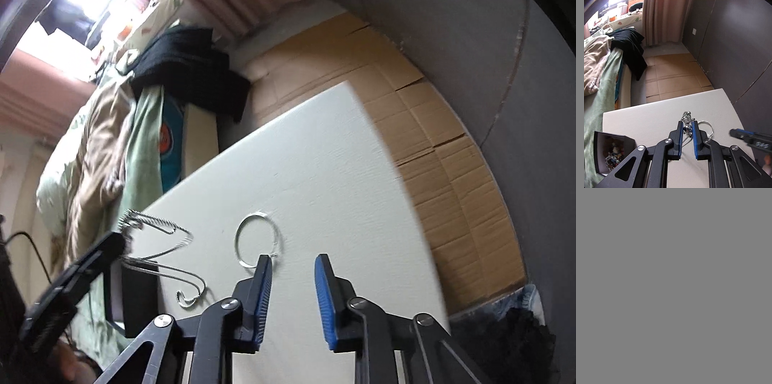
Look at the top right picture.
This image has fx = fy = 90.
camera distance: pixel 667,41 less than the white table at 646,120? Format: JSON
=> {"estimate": false}
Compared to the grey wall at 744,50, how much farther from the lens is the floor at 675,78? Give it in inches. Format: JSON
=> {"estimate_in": 19.8}
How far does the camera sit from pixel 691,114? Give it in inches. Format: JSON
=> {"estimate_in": 9.6}
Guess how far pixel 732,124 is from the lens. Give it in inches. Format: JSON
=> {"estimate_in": 8.9}
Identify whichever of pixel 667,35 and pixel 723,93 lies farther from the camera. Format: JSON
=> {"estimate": "pixel 667,35"}
